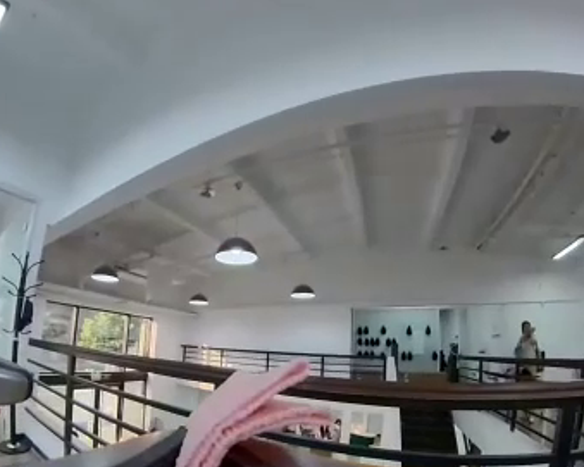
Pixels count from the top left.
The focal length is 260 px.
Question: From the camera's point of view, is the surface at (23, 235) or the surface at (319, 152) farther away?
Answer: The surface at (319, 152)

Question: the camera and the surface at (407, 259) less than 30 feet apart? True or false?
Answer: True

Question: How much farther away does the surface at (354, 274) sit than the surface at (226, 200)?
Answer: About 5.9 feet

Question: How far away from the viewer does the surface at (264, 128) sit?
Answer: About 4.2 feet

